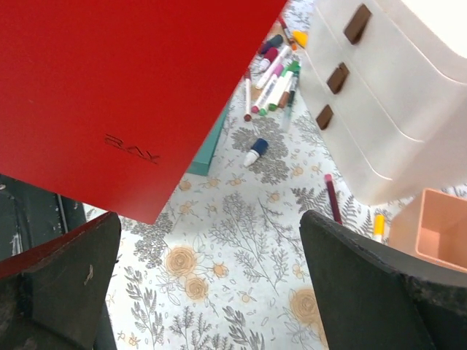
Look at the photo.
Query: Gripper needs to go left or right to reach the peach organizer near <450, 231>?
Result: right
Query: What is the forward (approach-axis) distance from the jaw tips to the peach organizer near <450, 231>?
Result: 0.121 m
